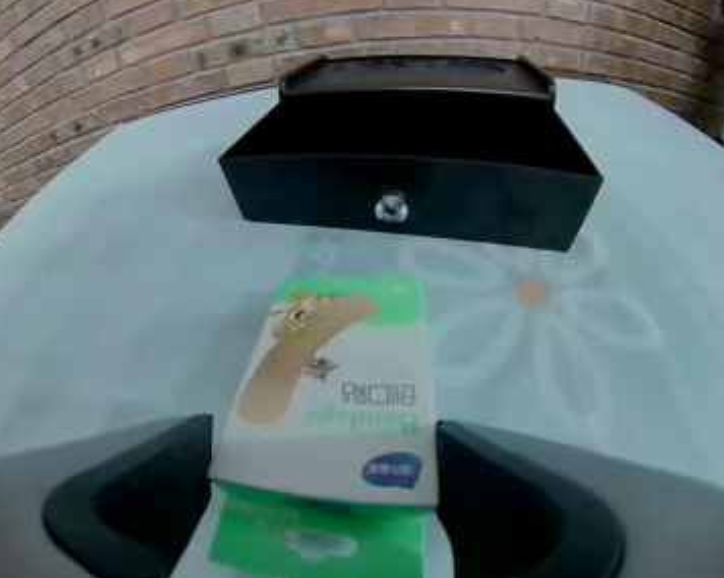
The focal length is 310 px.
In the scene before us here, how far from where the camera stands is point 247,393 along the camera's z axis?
96mm

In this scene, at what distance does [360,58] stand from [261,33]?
0.361 metres

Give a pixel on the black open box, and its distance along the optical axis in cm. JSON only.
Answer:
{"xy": [411, 180], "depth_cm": 17.0}

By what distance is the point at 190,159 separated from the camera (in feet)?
1.064

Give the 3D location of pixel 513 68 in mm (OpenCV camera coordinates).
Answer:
(163, -224, 262)

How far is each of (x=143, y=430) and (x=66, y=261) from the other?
0.277 metres

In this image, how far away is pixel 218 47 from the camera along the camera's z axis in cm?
49.3

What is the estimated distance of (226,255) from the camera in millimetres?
202

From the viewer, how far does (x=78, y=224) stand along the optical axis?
0.833ft

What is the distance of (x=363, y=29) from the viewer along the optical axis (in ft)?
1.652

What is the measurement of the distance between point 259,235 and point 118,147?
1.516ft

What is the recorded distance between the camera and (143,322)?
0.165m

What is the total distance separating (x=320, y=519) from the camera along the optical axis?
75 millimetres

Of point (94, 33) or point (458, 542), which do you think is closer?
point (458, 542)

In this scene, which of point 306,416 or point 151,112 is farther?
point 151,112

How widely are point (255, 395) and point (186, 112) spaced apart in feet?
2.052

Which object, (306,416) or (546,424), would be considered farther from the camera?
(546,424)

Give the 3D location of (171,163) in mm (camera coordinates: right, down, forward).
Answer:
(-238, -158, 325)
